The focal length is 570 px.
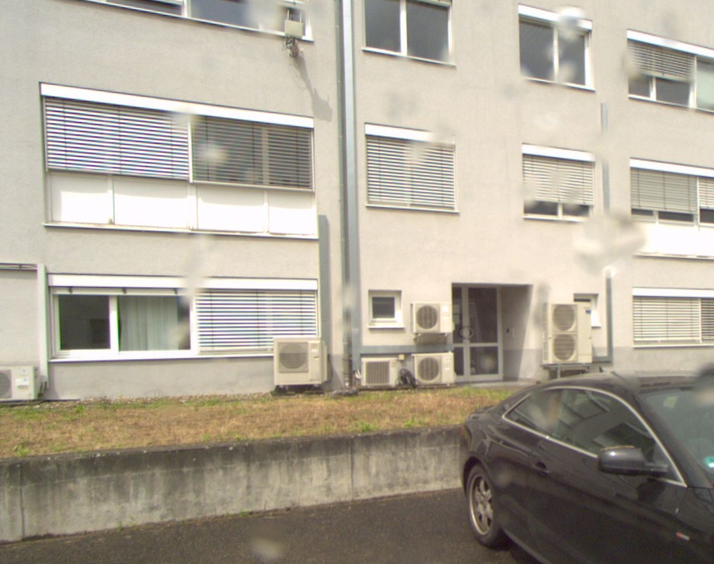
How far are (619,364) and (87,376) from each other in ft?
34.6

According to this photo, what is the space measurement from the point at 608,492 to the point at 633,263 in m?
11.6

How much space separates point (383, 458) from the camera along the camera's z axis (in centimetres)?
566

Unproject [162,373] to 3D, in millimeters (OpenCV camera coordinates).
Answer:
(-3213, 1641, 10684)

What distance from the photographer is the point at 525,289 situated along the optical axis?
39.3 feet

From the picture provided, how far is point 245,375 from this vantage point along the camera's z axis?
35.6 feet

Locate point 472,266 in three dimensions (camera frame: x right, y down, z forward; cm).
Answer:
(248, -34, 1186)

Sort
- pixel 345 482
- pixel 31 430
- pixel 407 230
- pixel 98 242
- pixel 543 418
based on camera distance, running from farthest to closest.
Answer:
pixel 407 230 → pixel 98 242 → pixel 31 430 → pixel 345 482 → pixel 543 418

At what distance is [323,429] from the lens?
7097 mm

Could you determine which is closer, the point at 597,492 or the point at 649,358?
the point at 597,492

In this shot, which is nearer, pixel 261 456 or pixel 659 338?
pixel 261 456

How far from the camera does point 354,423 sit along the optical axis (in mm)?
7425

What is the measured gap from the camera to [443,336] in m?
11.1

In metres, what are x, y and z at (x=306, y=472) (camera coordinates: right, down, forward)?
(-0.45, 1.83, 5.51)

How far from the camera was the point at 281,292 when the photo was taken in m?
11.1

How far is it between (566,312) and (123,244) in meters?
8.28

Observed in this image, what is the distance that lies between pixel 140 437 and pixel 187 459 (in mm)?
1667

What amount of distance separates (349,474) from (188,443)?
80.5 inches

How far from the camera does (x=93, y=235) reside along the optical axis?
10721 mm

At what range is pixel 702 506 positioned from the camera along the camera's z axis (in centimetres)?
213

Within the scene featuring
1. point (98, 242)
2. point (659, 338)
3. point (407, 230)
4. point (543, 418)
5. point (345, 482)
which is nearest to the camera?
point (543, 418)

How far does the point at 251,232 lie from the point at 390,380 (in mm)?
3725

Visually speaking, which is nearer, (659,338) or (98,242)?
(98,242)
